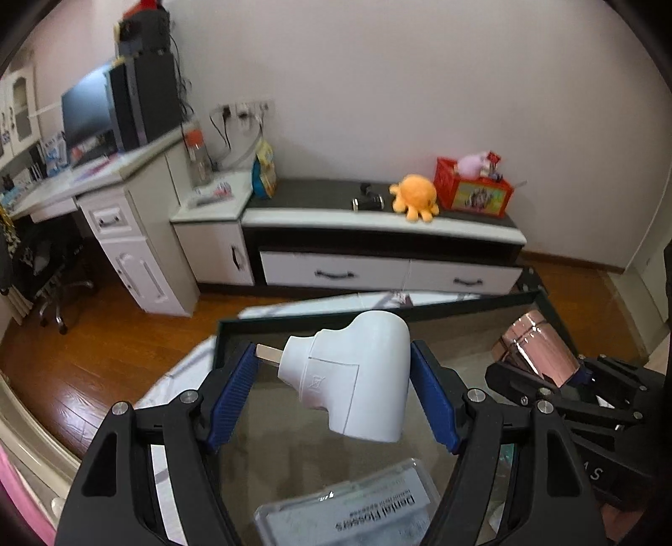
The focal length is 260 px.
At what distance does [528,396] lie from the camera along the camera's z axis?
0.310 ft

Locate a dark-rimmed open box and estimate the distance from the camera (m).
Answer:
(319, 321), 0.168 m

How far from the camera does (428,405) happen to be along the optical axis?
82mm

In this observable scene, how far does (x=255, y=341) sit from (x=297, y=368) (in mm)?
87

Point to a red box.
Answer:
[473,187]

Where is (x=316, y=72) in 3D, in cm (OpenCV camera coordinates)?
(-5.5, -80.6, 79.0)

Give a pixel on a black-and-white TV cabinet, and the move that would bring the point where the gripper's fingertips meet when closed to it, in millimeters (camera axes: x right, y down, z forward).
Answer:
(378, 248), offset (185, -142, 840)

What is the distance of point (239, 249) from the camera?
0.956 metres

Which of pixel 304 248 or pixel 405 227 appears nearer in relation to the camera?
pixel 405 227

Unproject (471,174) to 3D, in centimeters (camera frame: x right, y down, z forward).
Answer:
(59.0, -42.7, 90.2)

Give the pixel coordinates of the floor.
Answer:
(105, 336)

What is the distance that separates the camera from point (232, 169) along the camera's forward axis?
3.541 feet

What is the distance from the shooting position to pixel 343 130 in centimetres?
97.1

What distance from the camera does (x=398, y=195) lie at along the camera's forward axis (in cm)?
93.8

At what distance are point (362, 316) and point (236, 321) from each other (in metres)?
0.094

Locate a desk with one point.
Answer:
[109, 185]

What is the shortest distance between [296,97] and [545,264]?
1878 millimetres

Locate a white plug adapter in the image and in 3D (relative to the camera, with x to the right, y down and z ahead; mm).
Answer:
[357,378], at (9, 34, 82)

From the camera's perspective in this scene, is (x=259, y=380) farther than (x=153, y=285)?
No

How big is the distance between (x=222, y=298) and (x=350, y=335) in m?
1.171

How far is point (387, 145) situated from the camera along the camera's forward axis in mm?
1008

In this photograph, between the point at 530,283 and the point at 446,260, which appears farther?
the point at 530,283

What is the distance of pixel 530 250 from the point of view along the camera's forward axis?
136.0 cm
